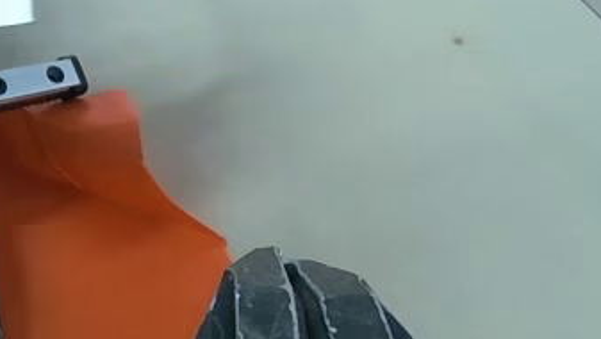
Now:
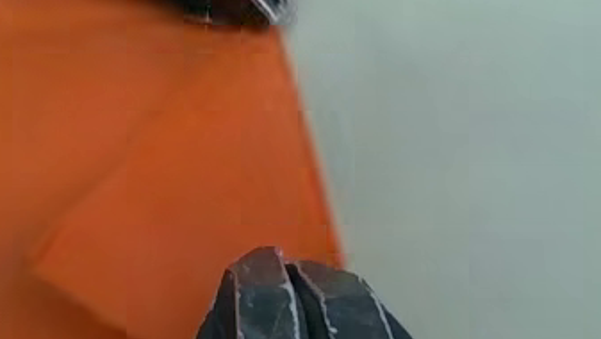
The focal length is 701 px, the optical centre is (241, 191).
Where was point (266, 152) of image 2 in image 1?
hidden
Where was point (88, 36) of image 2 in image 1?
[128, 206]
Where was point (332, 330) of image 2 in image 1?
on the gripper
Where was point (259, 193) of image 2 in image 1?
out of view
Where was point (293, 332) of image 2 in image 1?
on the gripper
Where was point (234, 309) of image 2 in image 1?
on the gripper
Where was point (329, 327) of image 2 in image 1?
on the gripper
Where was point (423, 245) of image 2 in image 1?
out of view
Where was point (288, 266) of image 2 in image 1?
on the gripper
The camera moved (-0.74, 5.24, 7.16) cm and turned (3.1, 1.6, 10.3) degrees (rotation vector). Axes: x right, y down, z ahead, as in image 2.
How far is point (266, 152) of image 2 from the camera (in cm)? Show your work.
Match in image 1: hidden, so can't triangulate
Depth ≈ 11.5 cm
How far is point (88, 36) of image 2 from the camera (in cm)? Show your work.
Match in image 1: (128, 206)
Lens distortion: small
Corrected for the turn = (128, 206) rotated by (-3.1, -1.6, -10.3) degrees = (115, 266)
Shift in y = 266 - 36 = 230 px
Pixels from centre = 266 - 191 = 75 px
Depth = (focal length * move down - pixels from centre * move ahead) / shift = (701 * 5.24 - 75 * 7.16) / 230 = (3673.24 - 537) / 230 = 3136.24 / 230 = 13.6 cm
